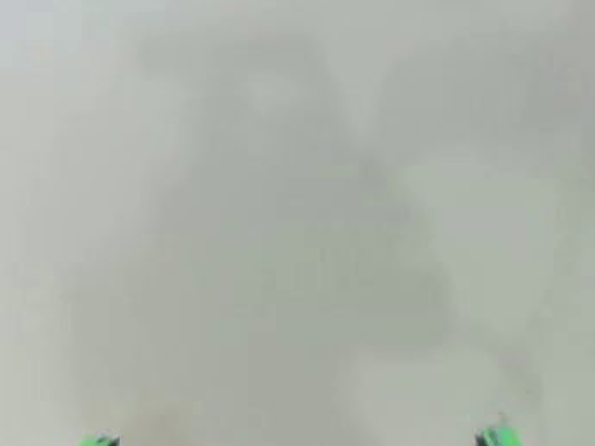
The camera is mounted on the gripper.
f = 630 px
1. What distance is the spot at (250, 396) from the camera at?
approx. 25.5cm
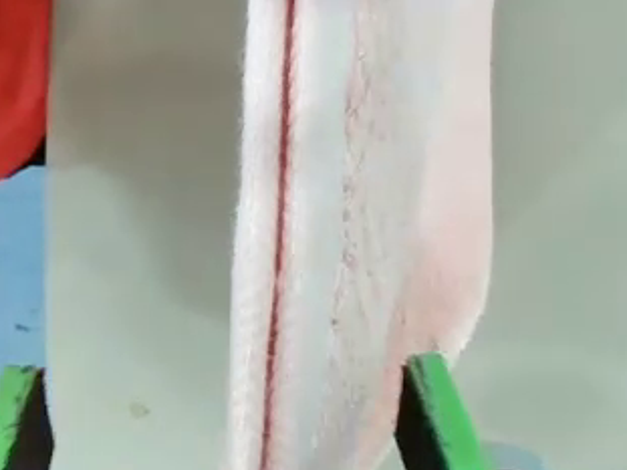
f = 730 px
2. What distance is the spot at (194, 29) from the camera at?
approx. 56.2cm
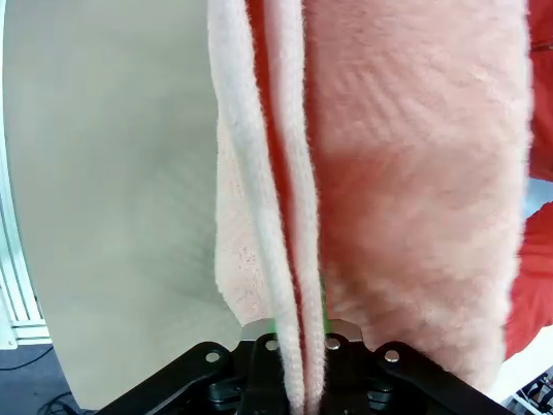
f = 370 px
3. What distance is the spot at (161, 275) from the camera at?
approx. 55.1cm
